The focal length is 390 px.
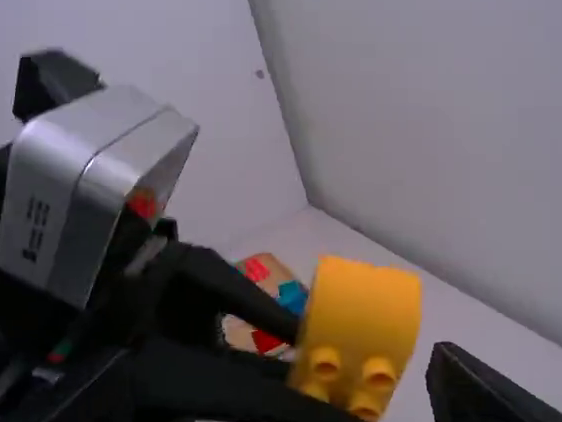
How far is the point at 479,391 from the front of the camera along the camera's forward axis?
0.231 feet

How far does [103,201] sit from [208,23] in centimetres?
76.0

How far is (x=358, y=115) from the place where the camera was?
1.999 feet

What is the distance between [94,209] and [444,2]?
1.388 ft

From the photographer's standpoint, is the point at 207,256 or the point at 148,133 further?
the point at 207,256

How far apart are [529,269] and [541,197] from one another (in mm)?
89

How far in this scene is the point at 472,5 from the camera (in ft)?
1.205

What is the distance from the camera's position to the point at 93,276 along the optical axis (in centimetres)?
9.7

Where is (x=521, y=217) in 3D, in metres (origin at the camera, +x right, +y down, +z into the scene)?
(0.250, 0.007, 0.405)

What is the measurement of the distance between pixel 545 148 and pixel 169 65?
0.629 meters

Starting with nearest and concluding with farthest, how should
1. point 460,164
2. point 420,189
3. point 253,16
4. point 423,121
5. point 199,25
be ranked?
point 460,164 < point 423,121 < point 420,189 < point 199,25 < point 253,16

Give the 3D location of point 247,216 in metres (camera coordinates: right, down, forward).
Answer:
(-0.074, 0.013, 0.867)

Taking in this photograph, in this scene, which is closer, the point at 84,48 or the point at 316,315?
the point at 316,315

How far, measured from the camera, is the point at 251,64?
79.7 cm

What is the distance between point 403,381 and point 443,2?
387mm

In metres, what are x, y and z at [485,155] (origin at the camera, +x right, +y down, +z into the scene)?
(0.218, -0.059, 0.418)

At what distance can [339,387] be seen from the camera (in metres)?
0.118

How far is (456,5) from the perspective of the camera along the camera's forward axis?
0.382 metres

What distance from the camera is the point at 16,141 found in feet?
0.261

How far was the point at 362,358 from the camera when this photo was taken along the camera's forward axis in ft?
0.371

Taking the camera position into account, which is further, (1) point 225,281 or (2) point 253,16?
(2) point 253,16

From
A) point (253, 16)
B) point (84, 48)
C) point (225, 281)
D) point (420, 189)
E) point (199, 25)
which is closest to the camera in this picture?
point (225, 281)

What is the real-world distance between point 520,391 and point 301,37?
690mm
